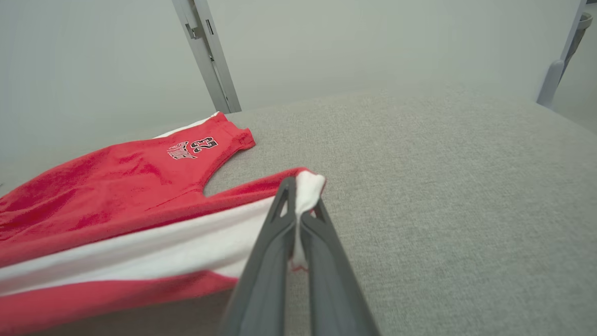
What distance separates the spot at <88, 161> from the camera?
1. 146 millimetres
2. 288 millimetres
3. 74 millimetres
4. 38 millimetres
2
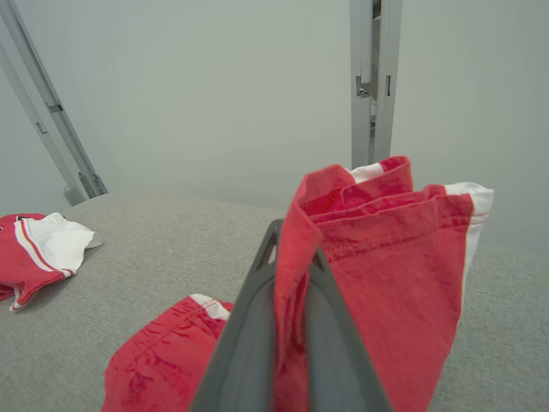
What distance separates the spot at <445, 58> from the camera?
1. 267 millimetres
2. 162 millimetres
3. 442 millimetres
3
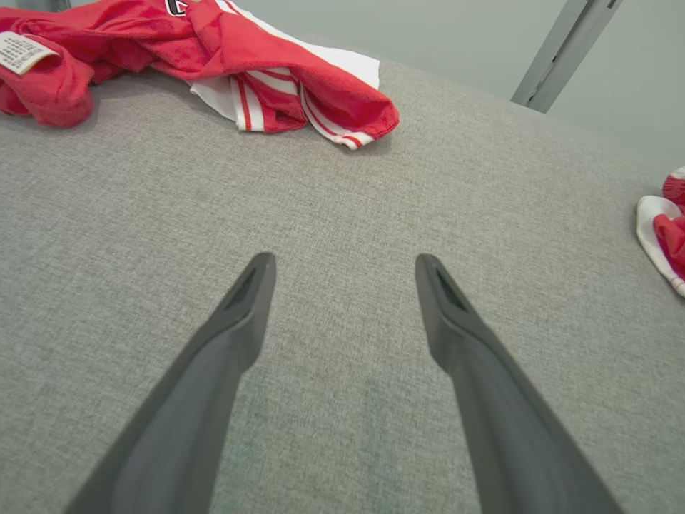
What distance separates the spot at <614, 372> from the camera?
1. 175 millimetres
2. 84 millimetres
1
